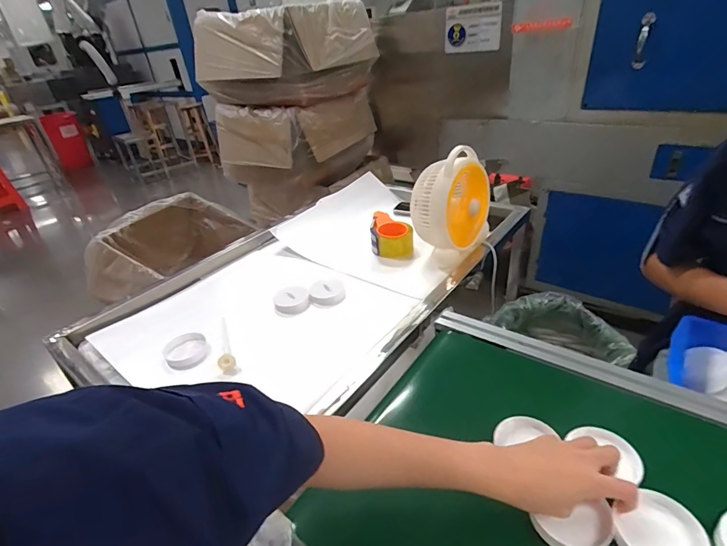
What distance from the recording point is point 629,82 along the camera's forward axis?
1.580 metres

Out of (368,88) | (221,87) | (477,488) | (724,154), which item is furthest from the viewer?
(368,88)

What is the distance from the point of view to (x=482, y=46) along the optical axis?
157.0cm

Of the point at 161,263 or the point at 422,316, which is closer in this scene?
the point at 422,316

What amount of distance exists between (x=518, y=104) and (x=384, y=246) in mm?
979

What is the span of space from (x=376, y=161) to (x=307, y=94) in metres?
0.538

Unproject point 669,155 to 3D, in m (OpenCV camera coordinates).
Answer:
(1.042, -0.399, 1.353)

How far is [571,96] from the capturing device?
54.64 inches

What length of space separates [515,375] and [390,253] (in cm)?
44.6

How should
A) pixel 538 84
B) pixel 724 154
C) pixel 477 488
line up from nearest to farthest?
pixel 477 488
pixel 724 154
pixel 538 84

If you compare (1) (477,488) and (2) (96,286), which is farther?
(2) (96,286)

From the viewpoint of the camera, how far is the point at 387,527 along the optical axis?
18.19 inches

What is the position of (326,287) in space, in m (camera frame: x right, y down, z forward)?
(-0.081, 0.031, 0.881)

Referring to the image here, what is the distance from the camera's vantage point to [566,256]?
1.766m

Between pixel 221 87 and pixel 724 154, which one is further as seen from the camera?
pixel 221 87

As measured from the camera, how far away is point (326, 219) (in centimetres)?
117.7

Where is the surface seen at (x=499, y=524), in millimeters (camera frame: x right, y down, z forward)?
(149, 275, 435)

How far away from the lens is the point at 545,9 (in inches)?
53.87

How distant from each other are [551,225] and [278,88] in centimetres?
127.4

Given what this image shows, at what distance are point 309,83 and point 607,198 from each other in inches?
49.20

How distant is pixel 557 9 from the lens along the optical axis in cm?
135.7

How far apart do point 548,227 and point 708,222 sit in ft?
3.559

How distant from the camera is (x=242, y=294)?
911 millimetres
